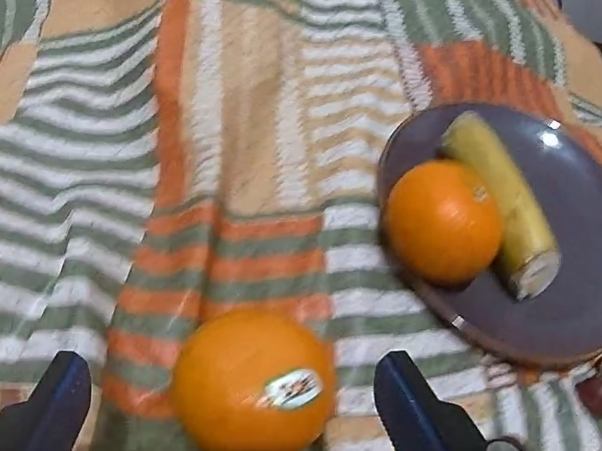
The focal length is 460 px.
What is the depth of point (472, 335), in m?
0.20
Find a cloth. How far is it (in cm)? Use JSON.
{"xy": [159, 126], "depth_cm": 27.6}
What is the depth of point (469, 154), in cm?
24.5
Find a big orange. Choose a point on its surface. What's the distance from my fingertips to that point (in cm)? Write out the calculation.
Where the fingertips would meet: pixel (233, 358), depth: about 13.1 cm
Big orange: pixel (252, 381), depth: about 16.1 cm
Forward = object depth - fingertip depth = 16.1 - 13.1 = 3.0 cm
Right of the fingertips: about 0.7 cm
Down from the fingertips: about 1.7 cm
Straight-line distance = sqrt(forward^2 + right^2 + down^2) = sqrt(3.0^2 + 0.7^2 + 1.7^2) = 3.5 cm
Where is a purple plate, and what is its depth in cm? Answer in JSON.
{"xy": [582, 314], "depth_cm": 21.0}
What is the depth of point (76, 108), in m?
0.30
